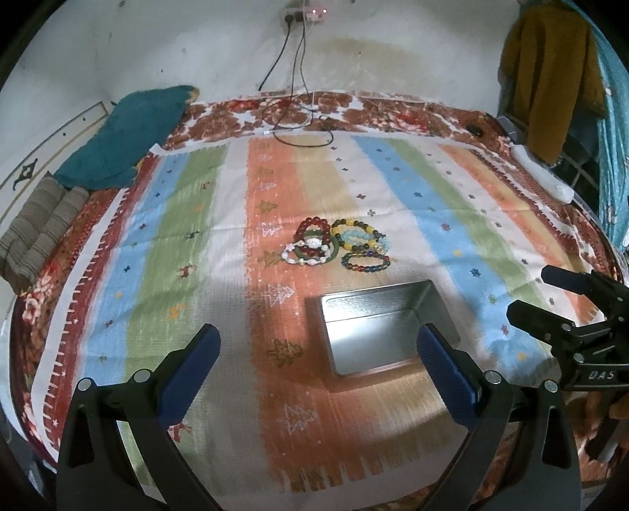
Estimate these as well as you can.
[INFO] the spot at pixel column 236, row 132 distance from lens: 69 centimetres.
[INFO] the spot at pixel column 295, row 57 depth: 74 centimetres.
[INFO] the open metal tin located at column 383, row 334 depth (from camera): 29 centimetres.
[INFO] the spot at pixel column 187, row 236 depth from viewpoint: 38 centimetres.
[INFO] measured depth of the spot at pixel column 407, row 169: 58 centimetres.
